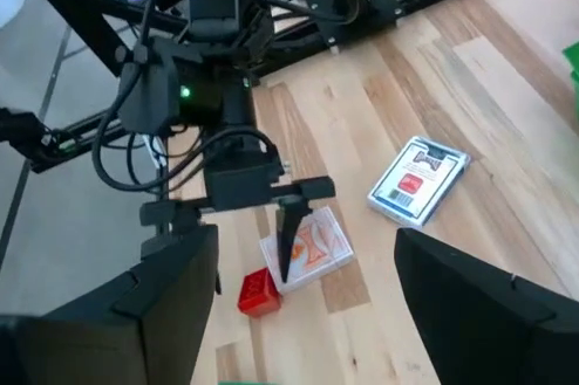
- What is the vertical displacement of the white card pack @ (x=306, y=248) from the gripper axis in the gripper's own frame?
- Should be 16.8 cm down.
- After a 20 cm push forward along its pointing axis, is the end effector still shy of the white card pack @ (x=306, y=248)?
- yep
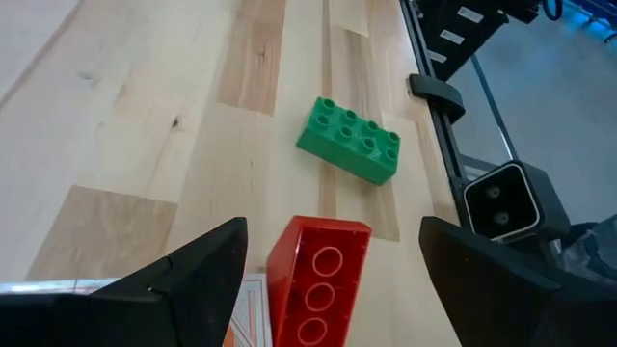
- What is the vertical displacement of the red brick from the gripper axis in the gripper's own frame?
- Should be 2.8 cm down.
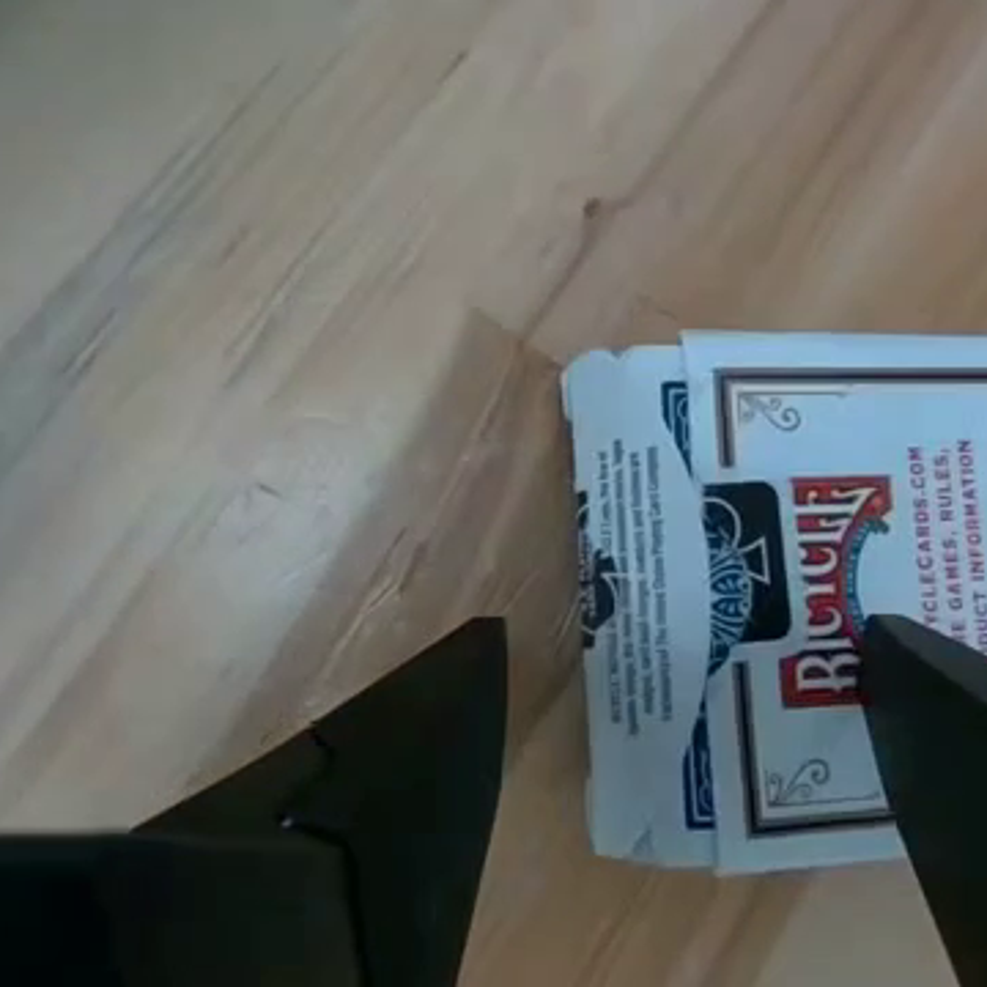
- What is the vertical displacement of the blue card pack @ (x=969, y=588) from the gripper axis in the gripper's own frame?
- Should be 0.6 cm up.
